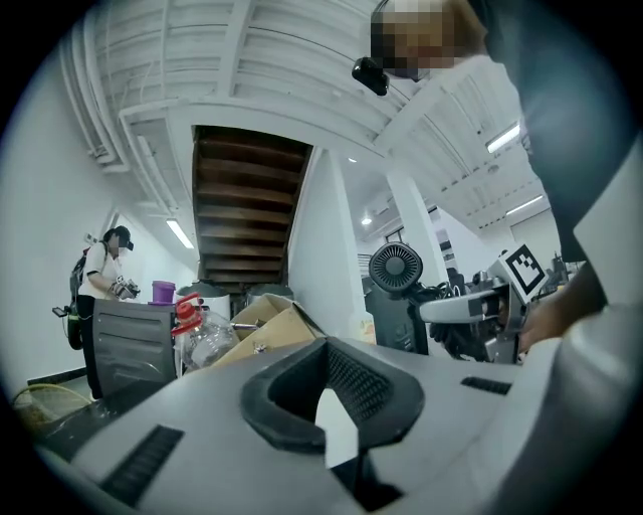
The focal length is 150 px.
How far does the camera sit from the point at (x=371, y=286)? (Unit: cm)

118.4 centimeters

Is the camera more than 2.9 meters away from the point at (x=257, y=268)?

nope

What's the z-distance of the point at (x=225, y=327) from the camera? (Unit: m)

0.527 meters

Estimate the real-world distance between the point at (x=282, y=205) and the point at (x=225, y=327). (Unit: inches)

66.1 inches

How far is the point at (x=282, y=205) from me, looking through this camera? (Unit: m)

1.890 meters

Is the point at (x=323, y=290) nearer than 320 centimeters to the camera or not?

yep

